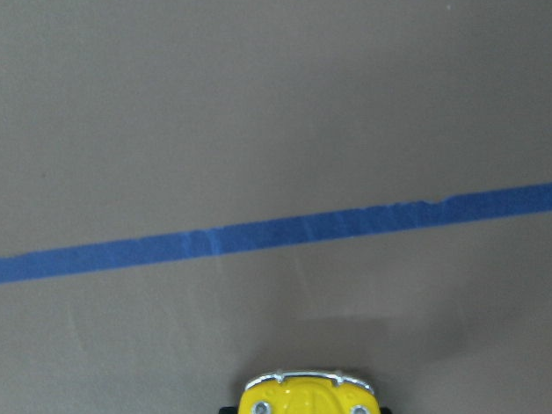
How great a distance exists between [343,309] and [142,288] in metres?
0.074

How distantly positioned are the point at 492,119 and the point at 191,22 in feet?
0.356

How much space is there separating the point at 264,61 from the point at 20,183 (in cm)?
9.7

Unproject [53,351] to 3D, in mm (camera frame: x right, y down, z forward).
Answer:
(-84, 55, 154)

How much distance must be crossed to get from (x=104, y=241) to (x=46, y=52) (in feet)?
0.223

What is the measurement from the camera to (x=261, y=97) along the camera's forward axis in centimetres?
14.1

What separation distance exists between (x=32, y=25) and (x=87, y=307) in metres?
0.101

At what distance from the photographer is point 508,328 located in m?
0.151

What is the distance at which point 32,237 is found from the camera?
148 mm

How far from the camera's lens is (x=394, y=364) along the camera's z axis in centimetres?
15.3

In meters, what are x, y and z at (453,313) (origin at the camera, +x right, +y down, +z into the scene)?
(0.065, 0.039, 0.150)

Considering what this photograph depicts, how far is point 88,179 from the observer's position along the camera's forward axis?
5.72 inches

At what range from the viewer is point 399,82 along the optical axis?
0.458 feet

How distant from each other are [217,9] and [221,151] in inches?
1.86

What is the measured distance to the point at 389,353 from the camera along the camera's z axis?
153mm

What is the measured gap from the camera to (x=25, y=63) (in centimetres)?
14.0

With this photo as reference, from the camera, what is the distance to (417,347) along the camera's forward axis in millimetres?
152

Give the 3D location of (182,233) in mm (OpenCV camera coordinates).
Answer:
(-34, 10, 147)
